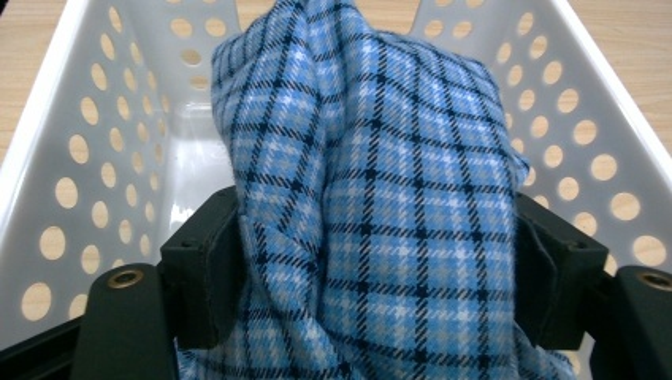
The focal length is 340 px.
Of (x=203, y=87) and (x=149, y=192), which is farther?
(x=203, y=87)

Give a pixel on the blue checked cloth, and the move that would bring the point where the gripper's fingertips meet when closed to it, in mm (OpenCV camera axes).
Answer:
[381,159], offset (-1, -13, -42)

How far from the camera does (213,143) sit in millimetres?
172

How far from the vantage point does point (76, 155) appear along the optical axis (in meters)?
0.096

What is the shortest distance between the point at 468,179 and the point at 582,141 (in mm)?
75

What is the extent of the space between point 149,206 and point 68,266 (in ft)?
0.169

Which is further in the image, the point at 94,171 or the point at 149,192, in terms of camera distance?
the point at 149,192

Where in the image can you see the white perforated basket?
(97, 151)

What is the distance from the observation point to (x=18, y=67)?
7.32 inches

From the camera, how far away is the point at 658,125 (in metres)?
0.204

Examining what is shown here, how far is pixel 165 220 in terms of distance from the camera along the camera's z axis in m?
0.150

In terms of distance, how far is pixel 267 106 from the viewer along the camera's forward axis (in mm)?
78

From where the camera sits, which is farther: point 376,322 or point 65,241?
point 65,241

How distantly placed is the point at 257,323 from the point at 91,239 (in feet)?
0.216

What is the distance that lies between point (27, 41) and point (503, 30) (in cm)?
25.4

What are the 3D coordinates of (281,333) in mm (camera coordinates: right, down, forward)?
(-10, 27, 64)

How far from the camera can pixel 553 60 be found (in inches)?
5.08

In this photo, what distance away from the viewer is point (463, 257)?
65 mm

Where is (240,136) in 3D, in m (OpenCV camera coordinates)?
(-0.021, -0.012, 0.078)
